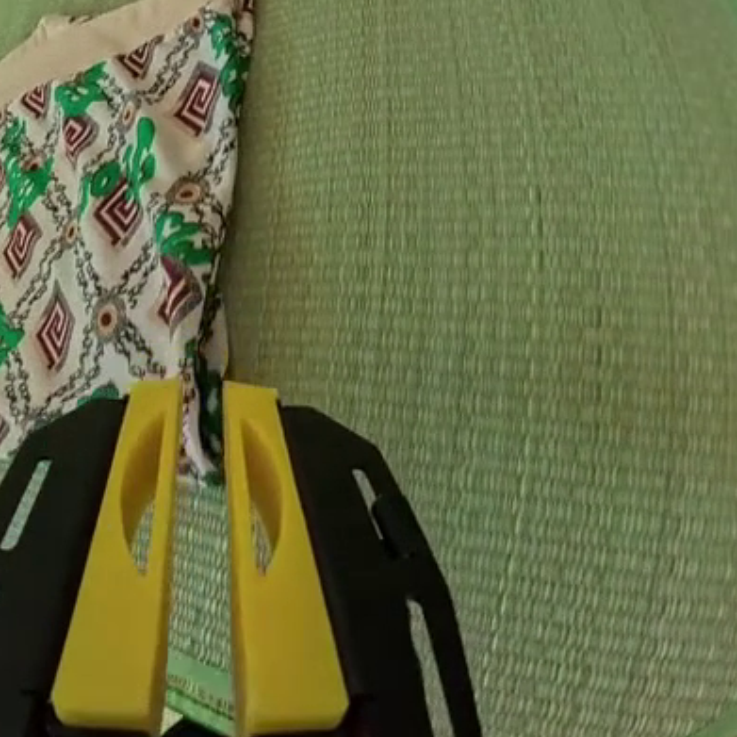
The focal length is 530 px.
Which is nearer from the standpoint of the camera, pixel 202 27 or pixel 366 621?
pixel 366 621

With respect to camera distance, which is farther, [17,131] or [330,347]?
[17,131]

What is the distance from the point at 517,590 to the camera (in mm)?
212

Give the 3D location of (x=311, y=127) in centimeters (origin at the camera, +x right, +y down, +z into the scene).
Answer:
(-2.5, -13.2, 27.8)

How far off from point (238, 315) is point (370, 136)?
0.117 meters

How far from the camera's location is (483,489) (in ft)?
0.733

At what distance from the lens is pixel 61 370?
283 mm

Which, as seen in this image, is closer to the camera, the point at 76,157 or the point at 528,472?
the point at 528,472

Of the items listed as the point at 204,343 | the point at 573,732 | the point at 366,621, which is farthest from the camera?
the point at 204,343

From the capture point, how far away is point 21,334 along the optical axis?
302 mm

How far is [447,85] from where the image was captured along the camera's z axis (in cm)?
26.2

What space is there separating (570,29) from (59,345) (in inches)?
13.66

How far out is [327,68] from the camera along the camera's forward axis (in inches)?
11.10

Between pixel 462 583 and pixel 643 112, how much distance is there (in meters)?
0.232

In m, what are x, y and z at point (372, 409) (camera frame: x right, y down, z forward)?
(0.002, 0.018, 0.241)

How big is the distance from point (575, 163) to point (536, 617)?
0.198m

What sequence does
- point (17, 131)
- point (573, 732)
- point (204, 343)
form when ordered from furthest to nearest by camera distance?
point (17, 131), point (204, 343), point (573, 732)

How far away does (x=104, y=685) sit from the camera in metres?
0.052

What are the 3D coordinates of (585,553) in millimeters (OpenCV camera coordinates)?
(93, 72, 208)

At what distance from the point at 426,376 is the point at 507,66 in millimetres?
166

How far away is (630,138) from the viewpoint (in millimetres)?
233

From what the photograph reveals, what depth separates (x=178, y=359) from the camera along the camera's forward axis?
9.82 inches

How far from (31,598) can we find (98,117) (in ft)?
1.173
